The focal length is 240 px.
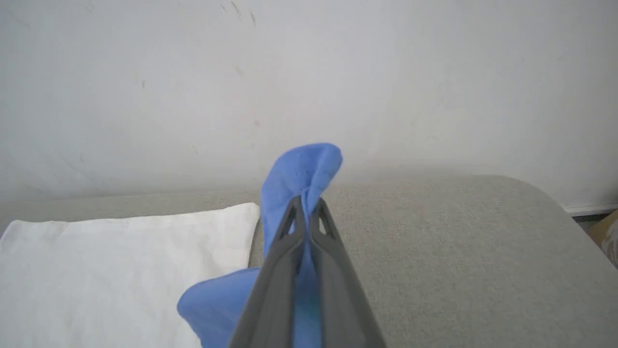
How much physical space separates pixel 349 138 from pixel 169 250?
12.74 inches

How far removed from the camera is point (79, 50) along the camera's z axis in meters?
0.30

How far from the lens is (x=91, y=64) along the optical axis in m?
0.31

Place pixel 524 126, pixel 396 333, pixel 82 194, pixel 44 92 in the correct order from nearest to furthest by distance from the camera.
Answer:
pixel 396 333 < pixel 44 92 < pixel 524 126 < pixel 82 194

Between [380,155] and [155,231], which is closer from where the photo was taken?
[155,231]

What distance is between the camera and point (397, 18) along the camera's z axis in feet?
0.96

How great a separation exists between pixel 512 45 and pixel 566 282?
12.17 inches

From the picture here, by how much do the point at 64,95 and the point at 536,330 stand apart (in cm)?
65.7

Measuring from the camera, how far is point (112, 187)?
0.50 m

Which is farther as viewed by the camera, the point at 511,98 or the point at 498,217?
the point at 511,98

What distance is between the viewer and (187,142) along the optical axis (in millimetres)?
421

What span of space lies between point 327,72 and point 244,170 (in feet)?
0.82

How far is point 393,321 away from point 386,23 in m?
0.34

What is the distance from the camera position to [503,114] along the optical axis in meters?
0.41

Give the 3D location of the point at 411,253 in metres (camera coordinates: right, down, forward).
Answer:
(0.120, 0.092, 0.273)

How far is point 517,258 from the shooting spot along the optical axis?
26.2cm

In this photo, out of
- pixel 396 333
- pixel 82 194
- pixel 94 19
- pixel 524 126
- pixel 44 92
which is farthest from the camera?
pixel 82 194

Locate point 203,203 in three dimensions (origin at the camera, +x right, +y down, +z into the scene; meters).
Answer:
(-0.154, 0.045, 0.352)

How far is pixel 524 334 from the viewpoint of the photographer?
20.5 centimetres

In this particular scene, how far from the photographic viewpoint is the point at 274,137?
0.42 meters

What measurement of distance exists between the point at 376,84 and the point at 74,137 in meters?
0.52

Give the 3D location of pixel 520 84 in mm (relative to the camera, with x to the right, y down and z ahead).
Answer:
(340, -142, 366)

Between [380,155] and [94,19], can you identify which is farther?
[380,155]
